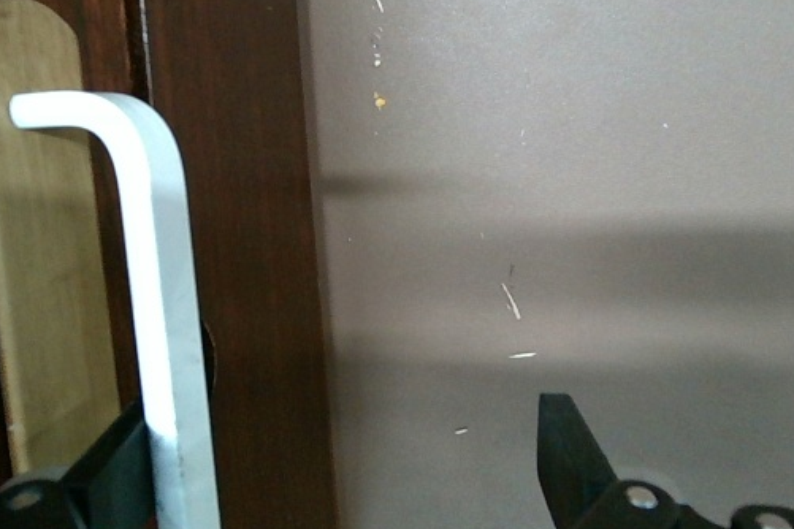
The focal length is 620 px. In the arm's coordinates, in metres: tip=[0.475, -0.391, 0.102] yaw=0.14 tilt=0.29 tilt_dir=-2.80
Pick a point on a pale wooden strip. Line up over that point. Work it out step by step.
Pale wooden strip: pixel (29, 265)
Going straight down, the gripper lands at: (446, 281)
Offset right in the image ≈ -0.059 m
Offset up in the image ≈ 0.049 m
Image right, in the arm's axes = (cos(yaw), sin(yaw)) = (cos(0.14), sin(0.14)) = (0.990, 0.140)
Image up, in the arm's axes = (-sin(yaw), cos(yaw)) = (-0.140, 0.990)
Move = offset right · image right + offset up · image up = -0.059 · (0.990, 0.140) + 0.049 · (-0.140, 0.990) = (-0.065, 0.040) m
Goal = tip + move = (0.475, -0.391) + (-0.065, 0.040) = (0.410, -0.351) m
Distance to move = √((-0.065)² + 0.040²) = 0.076 m
Lined up before moving (within 0.02 m)? 0.076 ≥ 0.02, so no
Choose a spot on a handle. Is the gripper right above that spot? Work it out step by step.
Handle: pixel (157, 249)
Going straight down, the gripper lands at: (446, 281)
Offset right in the image ≈ -0.027 m
Offset up in the image ≈ 0.053 m
Image right, in the arm's axes = (cos(yaw), sin(yaw)) = (cos(0.14), sin(0.14)) = (0.990, 0.140)
Image up, in the arm's axes = (-sin(yaw), cos(yaw)) = (-0.140, 0.990)
Move = offset right · image right + offset up · image up = -0.027 · (0.990, 0.140) + 0.053 · (-0.140, 0.990) = (-0.034, 0.049) m
Goal = tip + move = (0.475, -0.391) + (-0.034, 0.049) = (0.441, -0.342) m
Distance to move = √((-0.034)² + 0.049²) = 0.060 m
Lined up (within 0.02 m)? 0.060 ≥ 0.02, so no
